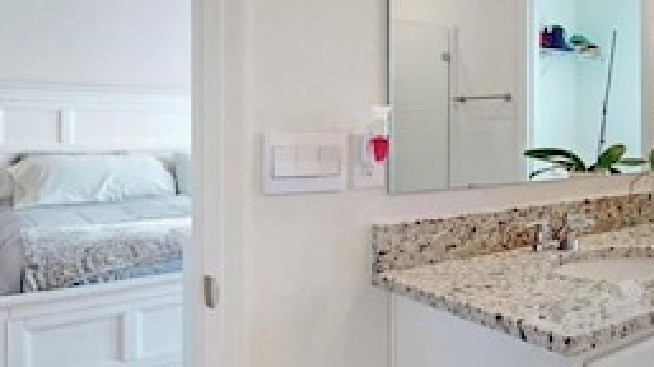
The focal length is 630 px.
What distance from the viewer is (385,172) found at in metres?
1.44

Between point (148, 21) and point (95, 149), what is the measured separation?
39.8 inches

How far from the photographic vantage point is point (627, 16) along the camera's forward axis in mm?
1869

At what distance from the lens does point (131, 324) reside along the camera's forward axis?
3.01m

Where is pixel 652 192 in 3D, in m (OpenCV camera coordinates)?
(1.01, 0.04, 1.78)

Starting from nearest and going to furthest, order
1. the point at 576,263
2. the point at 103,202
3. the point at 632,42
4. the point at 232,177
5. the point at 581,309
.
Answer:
the point at 581,309 → the point at 232,177 → the point at 576,263 → the point at 632,42 → the point at 103,202

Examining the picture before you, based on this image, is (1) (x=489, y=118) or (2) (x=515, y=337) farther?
(1) (x=489, y=118)

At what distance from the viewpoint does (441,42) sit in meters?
1.52

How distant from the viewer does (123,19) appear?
5.08 meters

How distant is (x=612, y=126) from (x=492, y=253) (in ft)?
2.20

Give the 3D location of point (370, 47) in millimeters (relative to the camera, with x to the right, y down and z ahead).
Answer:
(106, -305, 1405)

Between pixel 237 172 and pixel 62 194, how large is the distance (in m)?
3.45

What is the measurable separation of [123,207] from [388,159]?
3.00 metres

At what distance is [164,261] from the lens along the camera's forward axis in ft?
10.0

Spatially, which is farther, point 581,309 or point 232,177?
point 232,177

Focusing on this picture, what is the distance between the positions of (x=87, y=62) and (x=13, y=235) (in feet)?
6.98

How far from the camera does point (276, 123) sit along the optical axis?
1.33 m

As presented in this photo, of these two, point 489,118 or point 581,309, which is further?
point 489,118

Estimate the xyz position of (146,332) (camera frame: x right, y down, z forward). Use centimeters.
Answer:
(-69, 61, 306)

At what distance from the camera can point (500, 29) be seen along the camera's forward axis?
1.64m

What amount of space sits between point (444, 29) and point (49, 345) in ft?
6.95

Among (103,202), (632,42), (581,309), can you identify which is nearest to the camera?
(581,309)

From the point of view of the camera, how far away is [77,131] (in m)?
4.92
